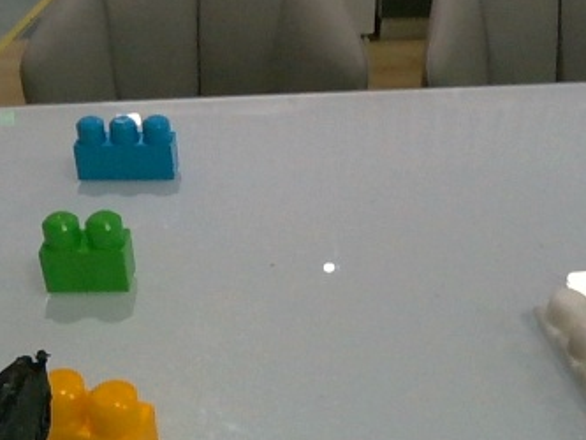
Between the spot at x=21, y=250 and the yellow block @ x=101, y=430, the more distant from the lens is the spot at x=21, y=250.
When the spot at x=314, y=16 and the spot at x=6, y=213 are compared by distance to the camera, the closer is the spot at x=6, y=213.
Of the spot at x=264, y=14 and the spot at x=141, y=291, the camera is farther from the spot at x=264, y=14.
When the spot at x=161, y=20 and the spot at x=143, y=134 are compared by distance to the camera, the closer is the spot at x=143, y=134.
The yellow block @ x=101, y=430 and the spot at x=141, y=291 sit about 183 millimeters from each other.
